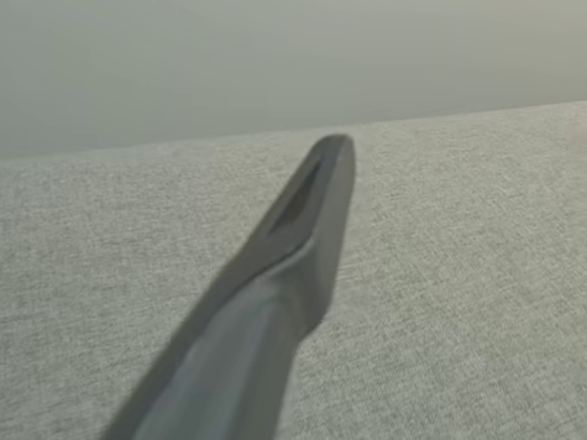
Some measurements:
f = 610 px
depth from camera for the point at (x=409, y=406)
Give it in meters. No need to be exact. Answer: The camera is 0.19 m from the point at (x=409, y=406).
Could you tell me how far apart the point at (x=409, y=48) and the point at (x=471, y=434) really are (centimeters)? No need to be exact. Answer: That's roughly 44 cm.
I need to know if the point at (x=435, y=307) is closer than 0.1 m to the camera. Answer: no
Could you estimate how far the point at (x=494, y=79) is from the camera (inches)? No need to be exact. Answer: I'd estimate 24 in.
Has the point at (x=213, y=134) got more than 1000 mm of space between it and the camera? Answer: no
